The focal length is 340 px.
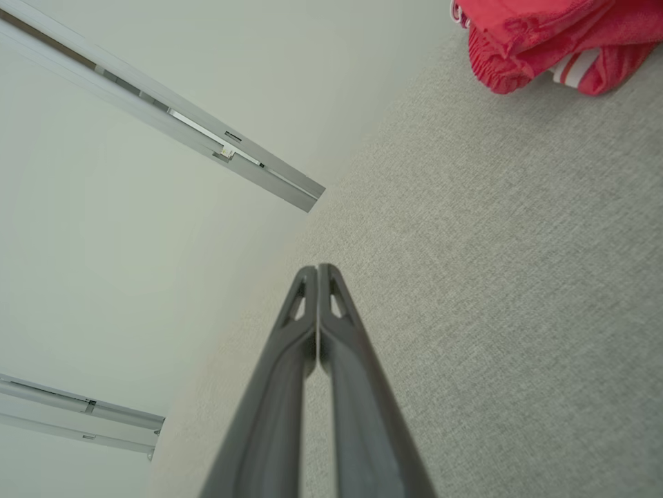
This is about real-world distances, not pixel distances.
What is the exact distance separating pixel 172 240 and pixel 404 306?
0.719 m

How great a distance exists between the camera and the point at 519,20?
0.548ft

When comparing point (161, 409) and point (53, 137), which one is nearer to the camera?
point (53, 137)

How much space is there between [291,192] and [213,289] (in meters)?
0.354

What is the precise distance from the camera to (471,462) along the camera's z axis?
0.532 ft

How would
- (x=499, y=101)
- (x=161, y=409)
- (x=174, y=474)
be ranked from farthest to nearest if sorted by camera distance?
1. (x=161, y=409)
2. (x=174, y=474)
3. (x=499, y=101)

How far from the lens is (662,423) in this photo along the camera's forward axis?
4.74 inches

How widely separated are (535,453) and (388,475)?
0.425 ft

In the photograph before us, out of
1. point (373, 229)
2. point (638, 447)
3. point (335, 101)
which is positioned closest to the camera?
point (638, 447)

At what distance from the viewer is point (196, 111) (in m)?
0.655

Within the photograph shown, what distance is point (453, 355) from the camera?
0.622ft

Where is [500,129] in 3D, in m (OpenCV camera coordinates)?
(0.112, -0.079, 0.232)

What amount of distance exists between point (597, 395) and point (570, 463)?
2.8cm

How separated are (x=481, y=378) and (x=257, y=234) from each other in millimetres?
712

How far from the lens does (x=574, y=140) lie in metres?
0.186

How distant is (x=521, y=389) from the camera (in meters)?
0.159

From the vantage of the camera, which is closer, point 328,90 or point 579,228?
point 579,228

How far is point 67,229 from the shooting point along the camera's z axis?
732 mm

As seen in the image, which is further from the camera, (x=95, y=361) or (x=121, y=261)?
(x=95, y=361)

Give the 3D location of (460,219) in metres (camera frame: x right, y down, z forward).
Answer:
(0.083, -0.019, 0.225)

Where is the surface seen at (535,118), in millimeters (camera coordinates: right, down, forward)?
(123, -79, 213)

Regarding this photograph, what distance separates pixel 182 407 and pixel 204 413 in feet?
0.433

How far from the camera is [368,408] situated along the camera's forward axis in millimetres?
62
